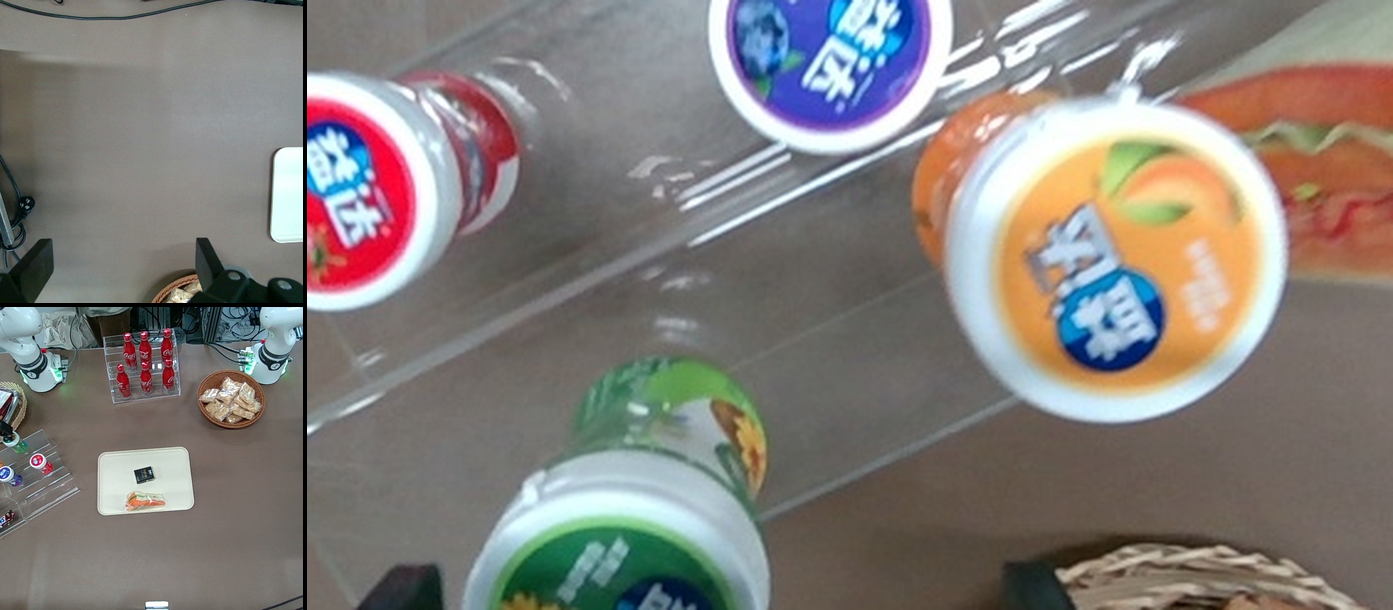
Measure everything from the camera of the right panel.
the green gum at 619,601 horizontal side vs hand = left
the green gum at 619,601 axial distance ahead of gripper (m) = 0.011
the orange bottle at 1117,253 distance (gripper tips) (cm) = 8.2
